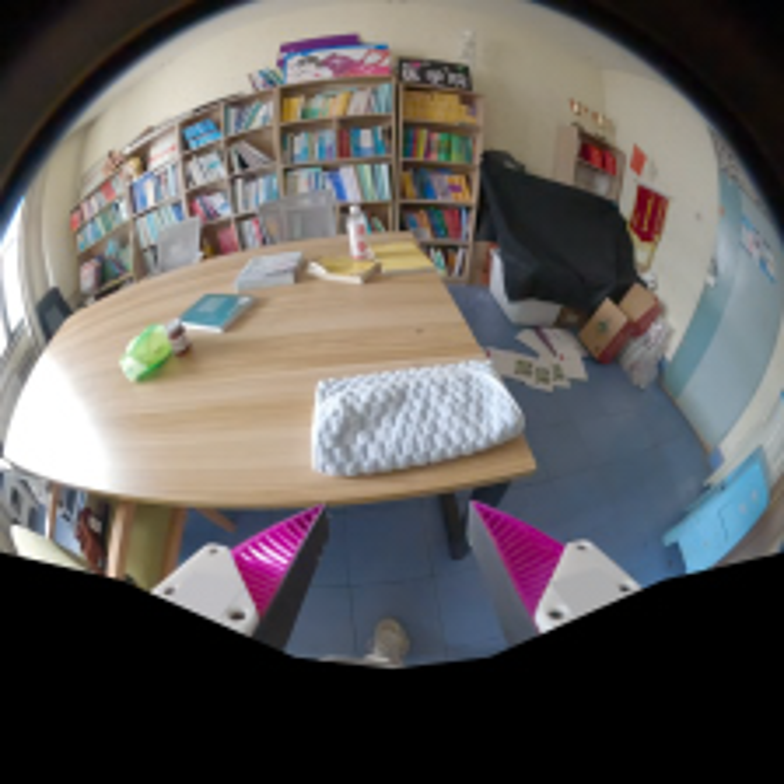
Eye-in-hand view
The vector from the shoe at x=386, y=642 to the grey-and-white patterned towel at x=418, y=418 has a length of 71.5 cm.
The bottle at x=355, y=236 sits 93.9 cm from the camera.
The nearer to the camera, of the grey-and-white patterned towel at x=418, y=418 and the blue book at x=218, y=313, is the grey-and-white patterned towel.
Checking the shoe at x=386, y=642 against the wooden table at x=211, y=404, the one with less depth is the wooden table.
